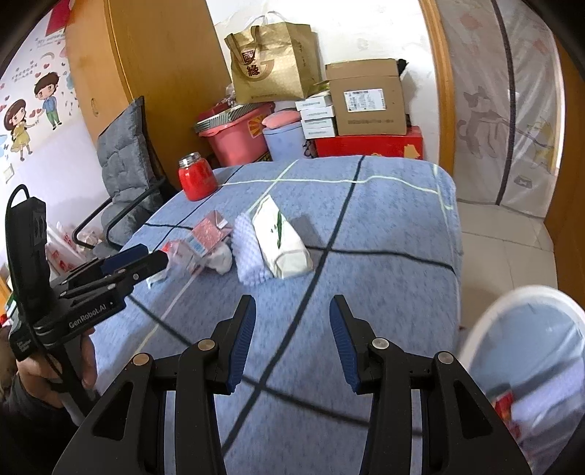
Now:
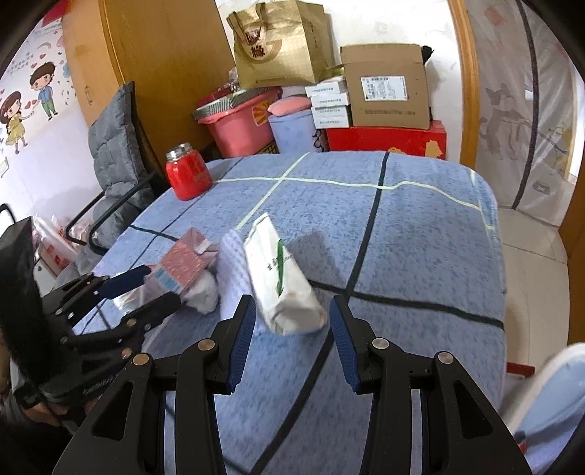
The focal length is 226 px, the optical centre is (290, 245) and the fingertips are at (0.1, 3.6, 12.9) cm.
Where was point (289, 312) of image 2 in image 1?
[285, 257]
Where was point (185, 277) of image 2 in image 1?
[209, 243]
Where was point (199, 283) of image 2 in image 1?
[219, 250]
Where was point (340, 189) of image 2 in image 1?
[323, 185]
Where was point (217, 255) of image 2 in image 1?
[232, 231]
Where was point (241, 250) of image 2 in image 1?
[250, 225]
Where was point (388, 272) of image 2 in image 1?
[356, 235]
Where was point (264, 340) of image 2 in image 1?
[268, 284]
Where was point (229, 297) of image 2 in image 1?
[241, 258]
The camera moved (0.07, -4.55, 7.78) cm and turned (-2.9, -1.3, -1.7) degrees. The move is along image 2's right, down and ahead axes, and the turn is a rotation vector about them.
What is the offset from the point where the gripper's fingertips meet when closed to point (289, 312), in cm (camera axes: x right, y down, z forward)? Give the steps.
In image 1: (285, 257)
Lens distortion: small
With the camera's turn undone = (285, 257) rotated by (2.9, 1.3, 1.7) degrees = (290, 245)
Shift in y = 245 − 312 = -67 px
Pixels from centre = 245 − 245 = 0 px
Depth = (focal length × move down − pixels from centre × move ahead) / shift = (226 × (-4.55) − 0 × 7.78) / (-67) = (-1028.3 − 0) / (-67) = -1028.3 / (-67) = 15.3 cm
Right of the camera = (x − centre x) × depth / focal length = (289 − 290) × 15.3 / 226 = -0.1 cm
Down from the camera = (y − centre y) × depth / focal length = (312 − 245) × 15.3 / 226 = 4.5 cm
Offset = (right, down, depth) − fingertips = (-0.1, 4.5, 15.3) − (0.1, 3.6, 12.9) = (-0.2, 0.9, 2.4) cm
If I closed now, would that point be between the fingertips? no
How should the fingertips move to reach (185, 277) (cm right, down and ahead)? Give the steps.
In image 1: (209, 243)
Lens distortion: small
With the camera's turn undone = (209, 243) rotated by (2.9, 1.3, 1.7) degrees = (215, 229)
Shift in y = 229 − 277 = -48 px
Pixels from centre = 229 − 245 = -16 px
Depth = (focal length × move down − pixels from centre × move ahead) / shift = (226 × (-4.55) − (-16) × 7.78) / (-48) = (-1028.3 − (-124.48)) / (-48) = -903.82 / (-48) = 18.8 cm
Right of the camera ≈ -9.5 cm
Down from the camera ≈ 2.9 cm
Offset = (right, down, depth) − fingertips = (-9.5, 2.9, 18.8) − (0.1, 3.6, 12.9) = (-9.6, -0.7, 5.9) cm
If I closed now, would that point be between the fingertips? no
